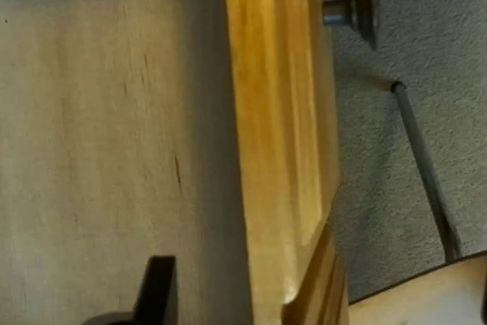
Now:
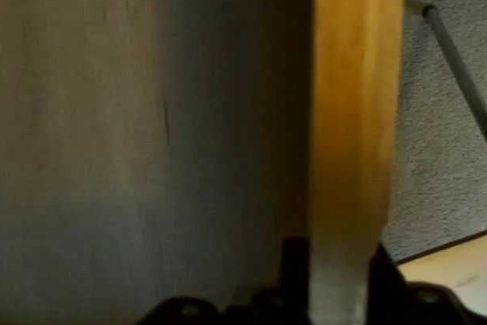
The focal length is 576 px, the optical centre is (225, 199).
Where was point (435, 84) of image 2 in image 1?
[410, 152]
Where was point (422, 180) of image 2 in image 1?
[411, 244]
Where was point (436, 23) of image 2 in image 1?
[401, 98]
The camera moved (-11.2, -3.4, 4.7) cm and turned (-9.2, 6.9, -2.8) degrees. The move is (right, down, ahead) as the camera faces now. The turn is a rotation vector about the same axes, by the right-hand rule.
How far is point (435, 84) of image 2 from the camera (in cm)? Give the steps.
In image 1: (410, 152)
Lens distortion: small
Without the rotation = (410, 152) rotated by (9.2, -6.9, 2.8) degrees = (344, 67)
Parallax in x = 344 - 435 = -91 px
Pixels from centre = 344 - 225 = 119 px
Depth = (focal length * move right - pixels from centre * move ahead) / parallax = (576 * (-11.2) - 119 * 4.7) / (-91) = (-6451.2 - 559.3) / (-91) = -7010.5 / (-91) = 77.0 cm
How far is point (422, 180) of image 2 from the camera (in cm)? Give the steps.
In image 1: (411, 244)
Lens distortion: small
Without the rotation = (411, 244) rotated by (9.2, -6.9, 2.8) degrees = (337, 158)
Parallax in x = 337 - 422 = -85 px
Pixels from centre = 337 - 225 = 112 px
Depth = (focal length * move right - pixels from centre * move ahead) / parallax = (576 * (-11.2) - 112 * 4.7) / (-85) = (-6451.2 - 526.4) / (-85) = -6977.6 / (-85) = 82.1 cm
